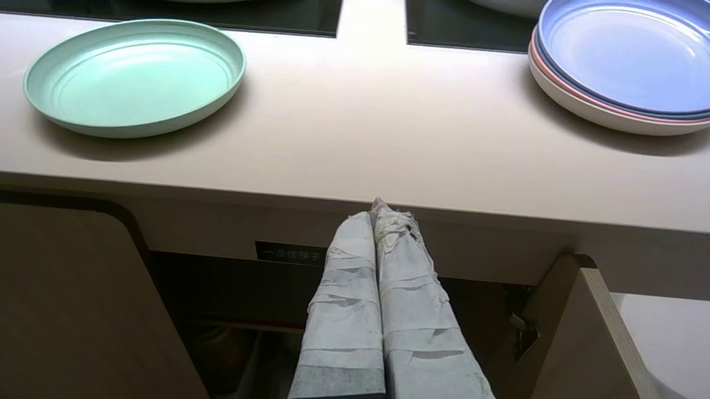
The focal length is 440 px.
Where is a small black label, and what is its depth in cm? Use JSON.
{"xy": [291, 252], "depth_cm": 40.6}
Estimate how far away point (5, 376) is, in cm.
69.2
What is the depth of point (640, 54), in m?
0.447
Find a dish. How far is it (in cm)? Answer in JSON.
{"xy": [135, 75], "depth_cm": 43.2}
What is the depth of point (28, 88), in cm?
37.9
